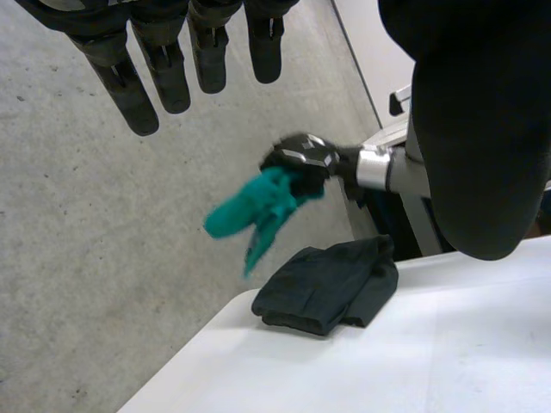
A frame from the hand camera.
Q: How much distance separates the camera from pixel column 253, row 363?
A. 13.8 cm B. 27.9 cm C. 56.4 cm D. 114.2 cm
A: C. 56.4 cm
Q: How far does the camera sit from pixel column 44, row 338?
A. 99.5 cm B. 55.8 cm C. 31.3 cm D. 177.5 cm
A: B. 55.8 cm
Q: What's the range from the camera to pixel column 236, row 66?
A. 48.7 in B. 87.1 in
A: A. 48.7 in
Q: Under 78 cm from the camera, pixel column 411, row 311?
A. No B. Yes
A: B. Yes
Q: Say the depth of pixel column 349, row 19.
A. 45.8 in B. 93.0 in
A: B. 93.0 in
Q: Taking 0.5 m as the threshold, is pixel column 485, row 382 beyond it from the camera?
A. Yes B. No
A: B. No
